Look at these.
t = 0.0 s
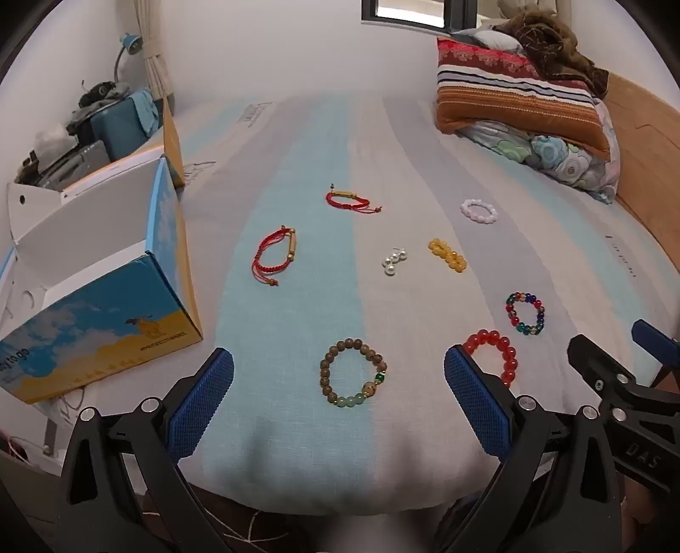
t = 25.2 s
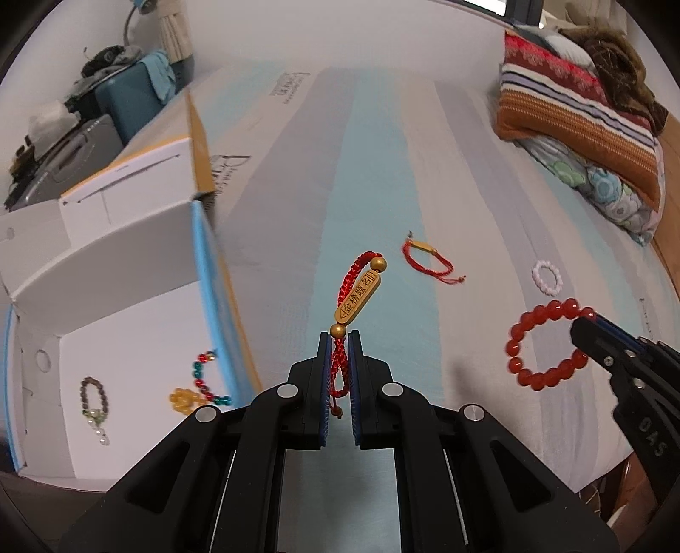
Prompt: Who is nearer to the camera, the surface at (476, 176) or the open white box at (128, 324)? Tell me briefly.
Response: The open white box at (128, 324).

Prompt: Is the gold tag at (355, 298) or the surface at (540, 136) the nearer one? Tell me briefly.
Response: the gold tag at (355, 298)

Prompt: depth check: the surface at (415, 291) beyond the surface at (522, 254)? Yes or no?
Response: no

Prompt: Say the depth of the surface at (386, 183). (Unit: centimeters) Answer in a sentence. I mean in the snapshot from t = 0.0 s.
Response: The surface at (386, 183) sits about 45 centimeters away.

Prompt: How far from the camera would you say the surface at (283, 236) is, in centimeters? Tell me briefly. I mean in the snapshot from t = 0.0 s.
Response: Roughly 33 centimeters from the viewpoint.

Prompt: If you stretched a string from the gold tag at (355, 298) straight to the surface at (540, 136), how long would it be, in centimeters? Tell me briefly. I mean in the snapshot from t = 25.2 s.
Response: Straight line: 89 centimeters.

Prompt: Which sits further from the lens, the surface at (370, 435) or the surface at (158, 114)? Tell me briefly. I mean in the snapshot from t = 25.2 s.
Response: The surface at (158, 114).

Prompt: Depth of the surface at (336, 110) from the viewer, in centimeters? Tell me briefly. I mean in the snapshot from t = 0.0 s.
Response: Around 85 centimeters.

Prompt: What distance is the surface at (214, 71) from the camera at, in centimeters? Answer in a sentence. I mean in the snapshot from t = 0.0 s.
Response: The surface at (214, 71) sits about 86 centimeters away.

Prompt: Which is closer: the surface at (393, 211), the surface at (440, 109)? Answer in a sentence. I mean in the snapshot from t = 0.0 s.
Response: The surface at (393, 211) is the nearer one.

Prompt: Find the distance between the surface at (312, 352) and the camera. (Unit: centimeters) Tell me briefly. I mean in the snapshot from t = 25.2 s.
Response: 26 centimeters, roughly.

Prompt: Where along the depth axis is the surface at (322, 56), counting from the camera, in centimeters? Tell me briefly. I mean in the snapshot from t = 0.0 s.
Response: Around 86 centimeters.

